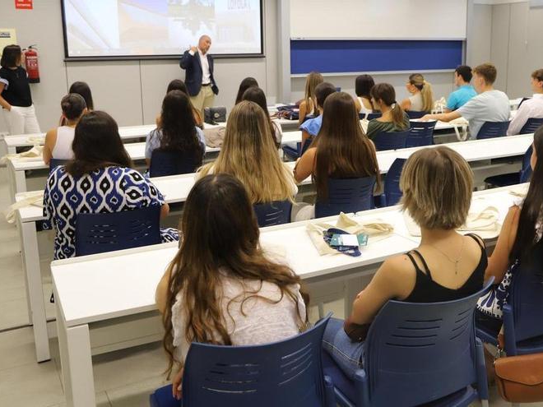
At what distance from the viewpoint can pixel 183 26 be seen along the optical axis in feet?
30.0

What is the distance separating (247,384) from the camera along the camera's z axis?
4.93 feet

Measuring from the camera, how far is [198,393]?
1.52 m

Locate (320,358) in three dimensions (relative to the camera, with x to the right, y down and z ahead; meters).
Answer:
(0.13, 0.42, 1.65)

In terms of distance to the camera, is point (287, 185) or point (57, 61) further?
point (57, 61)

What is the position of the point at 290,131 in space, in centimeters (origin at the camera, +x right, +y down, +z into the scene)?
(21, -80, 674)

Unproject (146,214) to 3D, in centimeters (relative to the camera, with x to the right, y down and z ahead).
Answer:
(-55, 5, 272)

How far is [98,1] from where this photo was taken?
8.53 metres

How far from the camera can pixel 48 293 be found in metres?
4.07

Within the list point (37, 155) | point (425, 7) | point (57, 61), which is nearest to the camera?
point (37, 155)

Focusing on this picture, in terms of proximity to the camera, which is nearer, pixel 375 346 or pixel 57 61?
pixel 375 346

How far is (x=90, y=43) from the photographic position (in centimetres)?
858

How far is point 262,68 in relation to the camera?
9.87 metres

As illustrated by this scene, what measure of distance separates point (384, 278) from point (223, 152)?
1463 mm

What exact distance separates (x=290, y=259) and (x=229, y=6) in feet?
25.8

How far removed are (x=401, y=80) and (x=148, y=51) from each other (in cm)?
489

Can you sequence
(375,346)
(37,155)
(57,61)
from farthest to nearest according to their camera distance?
(57,61) → (37,155) → (375,346)

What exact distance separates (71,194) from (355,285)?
1361mm

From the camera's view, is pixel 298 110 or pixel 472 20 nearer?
pixel 298 110

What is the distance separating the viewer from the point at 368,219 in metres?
2.77

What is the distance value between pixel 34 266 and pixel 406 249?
1840 millimetres

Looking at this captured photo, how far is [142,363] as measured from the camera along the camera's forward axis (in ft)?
10.2

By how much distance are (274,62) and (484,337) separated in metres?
8.26
